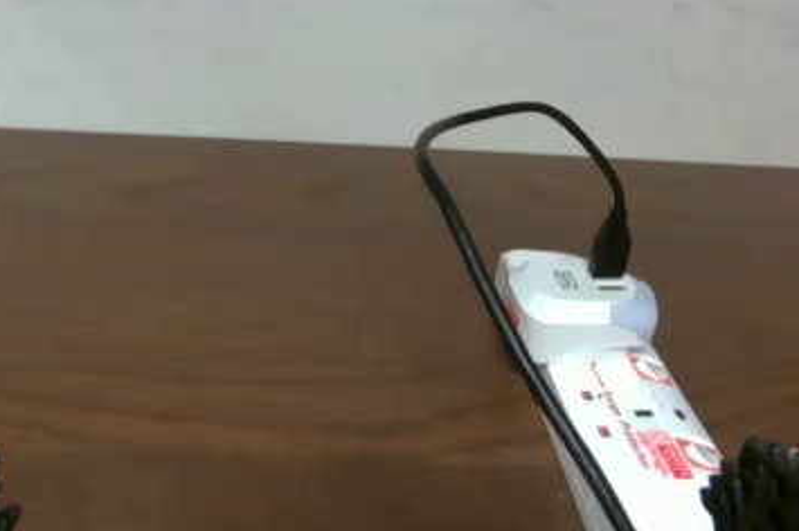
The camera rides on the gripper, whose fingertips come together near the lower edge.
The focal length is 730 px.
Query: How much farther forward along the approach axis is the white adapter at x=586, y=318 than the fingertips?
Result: 9.1 inches
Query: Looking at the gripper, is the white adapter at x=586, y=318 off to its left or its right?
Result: right
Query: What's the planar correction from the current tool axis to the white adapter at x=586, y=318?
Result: right by 4.5 inches and down by 4.0 inches
